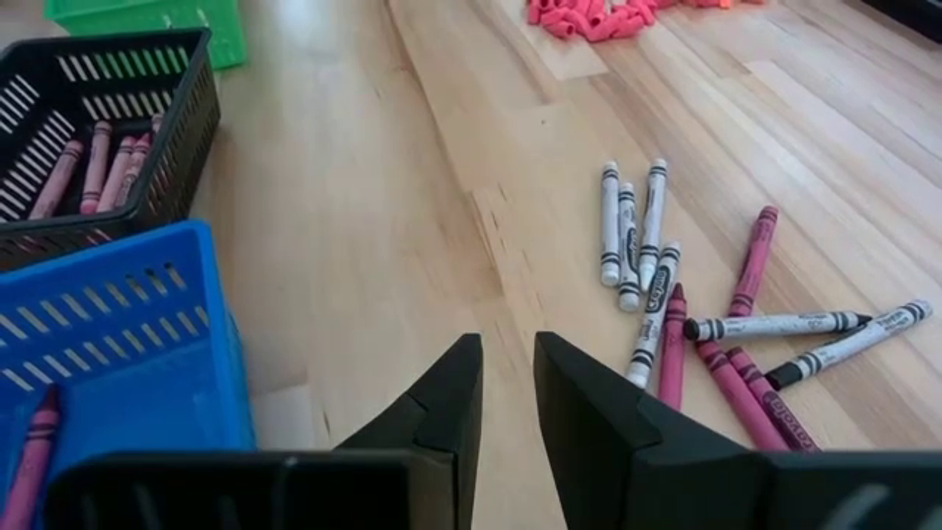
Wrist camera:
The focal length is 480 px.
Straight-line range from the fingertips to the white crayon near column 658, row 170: 0.200 metres.
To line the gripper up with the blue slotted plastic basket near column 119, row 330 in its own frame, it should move 0.149 metres left and 0.034 metres down.
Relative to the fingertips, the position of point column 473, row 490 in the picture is lower.
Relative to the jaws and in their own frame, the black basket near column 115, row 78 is 0.223 metres left, 0.062 metres up and 0.211 metres forward.
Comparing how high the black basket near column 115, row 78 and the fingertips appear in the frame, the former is higher.
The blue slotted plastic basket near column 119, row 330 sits 0.169 metres from the gripper's fingertips.
